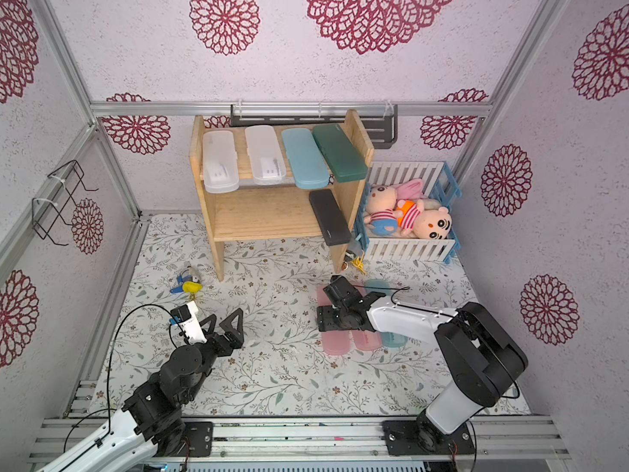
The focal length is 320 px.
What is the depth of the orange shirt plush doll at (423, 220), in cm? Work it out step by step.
Endpoints: (423, 202), (423, 239)
Actual span ≈ 12.6 cm
Span in the image = 239 − 202 = 37 px
Depth = focal length × actual span / span in the image = 320 × 12.6 / 37 = 109.0 cm
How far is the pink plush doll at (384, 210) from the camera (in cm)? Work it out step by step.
Endpoints: (384, 185), (384, 235)
Actual span ≈ 16.8 cm
Span in the image = 235 − 185 = 50 px
Depth = focal length × actual span / span in the image = 320 × 16.8 / 50 = 107.5 cm
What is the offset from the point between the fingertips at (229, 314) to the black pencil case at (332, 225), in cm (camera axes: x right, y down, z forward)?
27.2, -22.0, 12.0
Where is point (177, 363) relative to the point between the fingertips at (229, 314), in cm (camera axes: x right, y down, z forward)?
-6.4, 4.1, -20.3
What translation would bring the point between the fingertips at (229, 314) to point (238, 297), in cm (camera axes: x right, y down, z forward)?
-0.3, 0.1, 23.7
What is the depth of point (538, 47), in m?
0.81
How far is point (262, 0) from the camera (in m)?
0.76
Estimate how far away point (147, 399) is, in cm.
58.2
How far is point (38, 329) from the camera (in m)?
0.77
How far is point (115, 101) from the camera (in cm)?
94.5
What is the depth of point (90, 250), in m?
0.99
